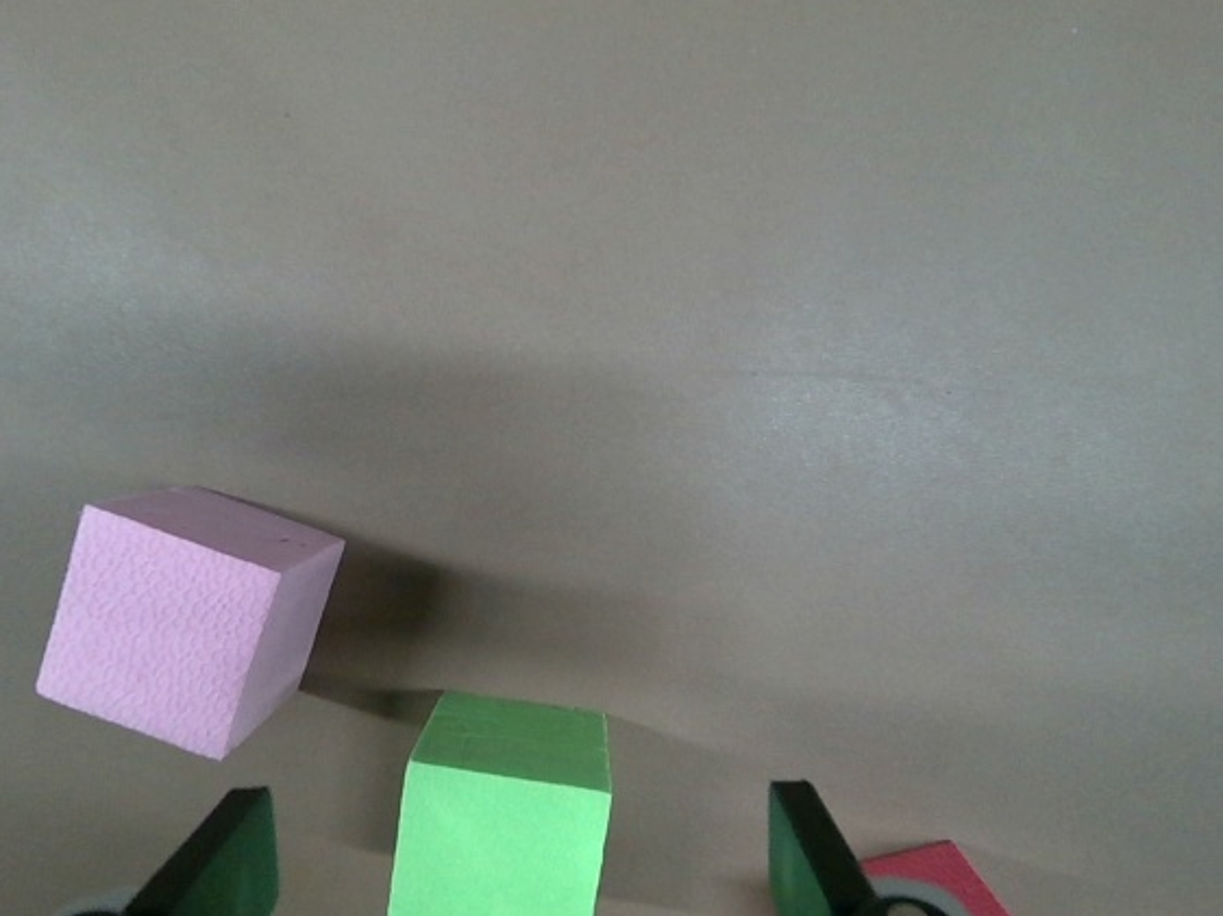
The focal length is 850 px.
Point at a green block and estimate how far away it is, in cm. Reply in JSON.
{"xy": [510, 784], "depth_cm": 24.5}
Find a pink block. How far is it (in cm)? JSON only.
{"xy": [194, 592], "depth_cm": 23.9}
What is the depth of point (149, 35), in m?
0.28
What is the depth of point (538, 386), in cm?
29.0
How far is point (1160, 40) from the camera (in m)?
0.27
